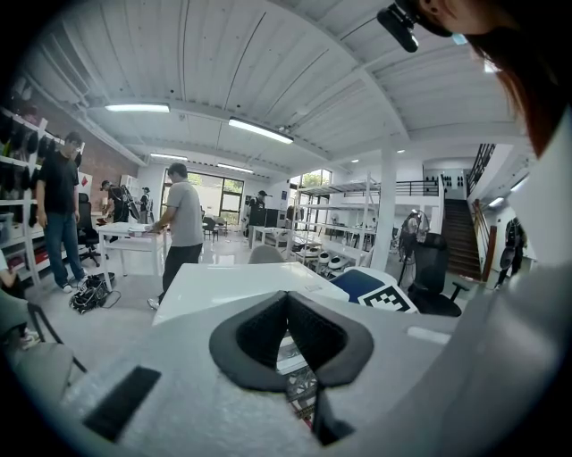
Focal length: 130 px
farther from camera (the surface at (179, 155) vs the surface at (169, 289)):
surface at (179, 155)
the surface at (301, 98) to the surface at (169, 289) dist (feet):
8.3
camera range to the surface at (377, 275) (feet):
3.6
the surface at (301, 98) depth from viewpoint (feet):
5.3
